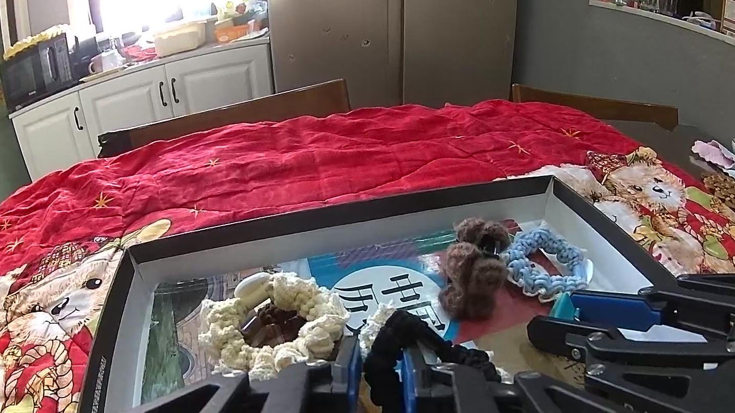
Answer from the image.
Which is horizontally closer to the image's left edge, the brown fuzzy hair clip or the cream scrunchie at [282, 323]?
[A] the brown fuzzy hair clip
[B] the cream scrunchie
B
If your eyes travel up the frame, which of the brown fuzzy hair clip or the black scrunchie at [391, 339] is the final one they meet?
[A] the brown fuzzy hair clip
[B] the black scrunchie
A
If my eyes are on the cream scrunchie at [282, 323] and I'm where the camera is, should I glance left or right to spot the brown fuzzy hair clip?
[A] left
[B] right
B
